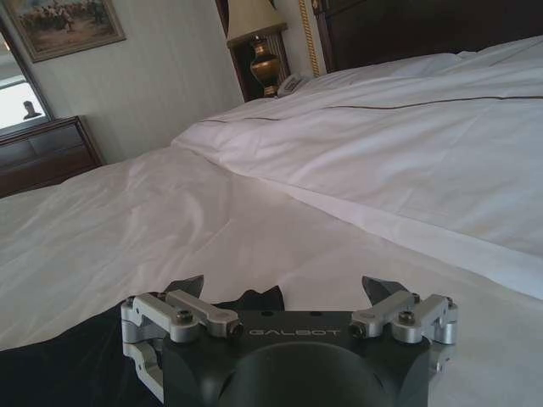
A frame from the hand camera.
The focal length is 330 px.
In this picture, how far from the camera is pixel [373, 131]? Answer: 0.46 meters
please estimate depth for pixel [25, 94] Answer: 2.76 meters
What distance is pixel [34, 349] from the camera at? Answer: 0.35 meters
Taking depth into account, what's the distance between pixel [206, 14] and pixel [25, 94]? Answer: 1.75 meters
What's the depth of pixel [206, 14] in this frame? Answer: 3.16 meters
